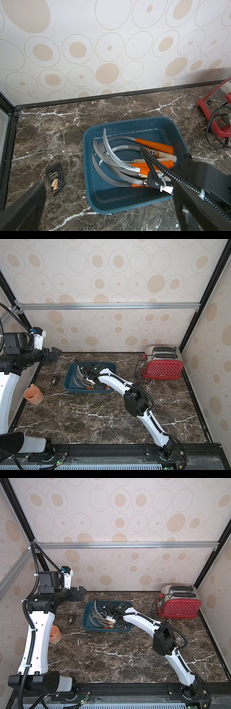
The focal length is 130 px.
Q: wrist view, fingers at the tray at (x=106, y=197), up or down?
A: down
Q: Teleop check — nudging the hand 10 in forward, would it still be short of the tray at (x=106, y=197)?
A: No.
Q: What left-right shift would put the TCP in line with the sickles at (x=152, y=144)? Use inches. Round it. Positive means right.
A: 7
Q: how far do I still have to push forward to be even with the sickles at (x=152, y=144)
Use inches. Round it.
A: 13
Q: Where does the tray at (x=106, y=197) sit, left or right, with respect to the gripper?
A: left
